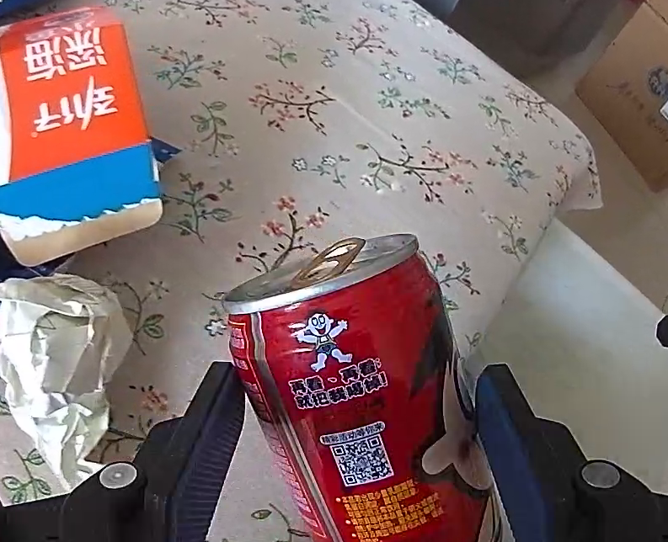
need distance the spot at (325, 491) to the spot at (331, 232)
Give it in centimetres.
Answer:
The distance from the spot at (325, 491) to the spot at (331, 232) is 17.9 cm.
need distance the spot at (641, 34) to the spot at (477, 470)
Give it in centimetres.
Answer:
The distance from the spot at (641, 34) to the spot at (477, 470) is 116.5 cm.
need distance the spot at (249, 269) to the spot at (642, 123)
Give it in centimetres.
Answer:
The distance from the spot at (249, 269) to the spot at (642, 123) is 111.0 cm.
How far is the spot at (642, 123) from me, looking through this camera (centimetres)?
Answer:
Along the camera's viewing axis, the spot at (642, 123) is 99.5 cm out.
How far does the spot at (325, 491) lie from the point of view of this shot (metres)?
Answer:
The distance between the lens and the spot at (325, 491) is 0.099 m.
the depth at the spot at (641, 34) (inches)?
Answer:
The z-distance from the camera to the spot at (641, 34) is 35.5 in.
